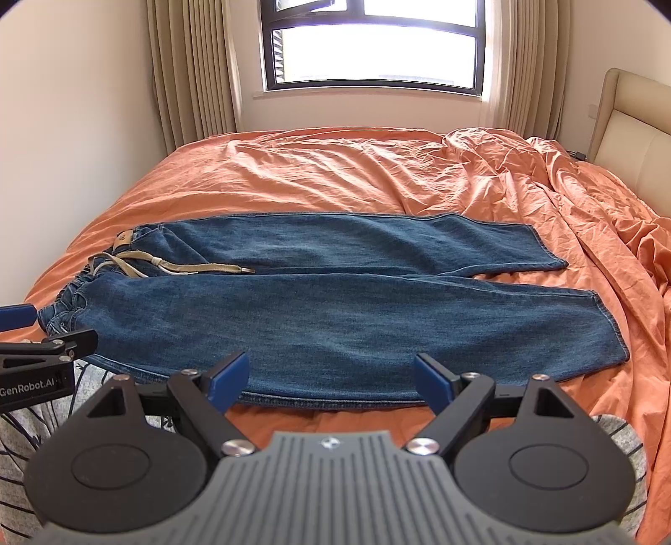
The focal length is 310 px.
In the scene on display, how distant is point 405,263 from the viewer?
510mm

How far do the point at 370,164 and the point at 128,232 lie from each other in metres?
0.641

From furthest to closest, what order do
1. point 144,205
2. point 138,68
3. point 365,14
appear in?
point 365,14 → point 138,68 → point 144,205

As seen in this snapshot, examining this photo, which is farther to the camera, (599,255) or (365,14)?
(365,14)

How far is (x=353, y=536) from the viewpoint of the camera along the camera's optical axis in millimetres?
35

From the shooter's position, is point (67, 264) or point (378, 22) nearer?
point (67, 264)

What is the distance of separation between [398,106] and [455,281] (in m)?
1.631

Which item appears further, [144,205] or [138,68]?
[138,68]

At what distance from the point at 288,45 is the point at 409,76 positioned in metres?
0.809

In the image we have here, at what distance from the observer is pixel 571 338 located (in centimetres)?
34.2

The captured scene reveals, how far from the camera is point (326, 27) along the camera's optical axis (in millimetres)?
1478

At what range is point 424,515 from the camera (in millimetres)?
38

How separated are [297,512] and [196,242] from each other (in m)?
0.578

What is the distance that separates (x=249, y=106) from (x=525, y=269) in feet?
5.910

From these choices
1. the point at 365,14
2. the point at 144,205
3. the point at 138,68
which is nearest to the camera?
the point at 144,205

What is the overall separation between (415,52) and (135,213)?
190.3cm

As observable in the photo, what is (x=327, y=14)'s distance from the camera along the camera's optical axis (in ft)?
4.564

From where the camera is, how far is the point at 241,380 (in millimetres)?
121

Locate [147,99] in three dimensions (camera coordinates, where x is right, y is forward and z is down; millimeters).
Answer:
(-1109, 1370, -1084)

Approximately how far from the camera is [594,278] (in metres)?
0.443

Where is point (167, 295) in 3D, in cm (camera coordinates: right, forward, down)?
(-24.4, 40.9, 1.9)

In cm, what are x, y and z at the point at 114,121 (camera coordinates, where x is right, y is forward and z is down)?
(-112.5, 114.0, -82.3)

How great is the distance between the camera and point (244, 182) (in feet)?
2.482
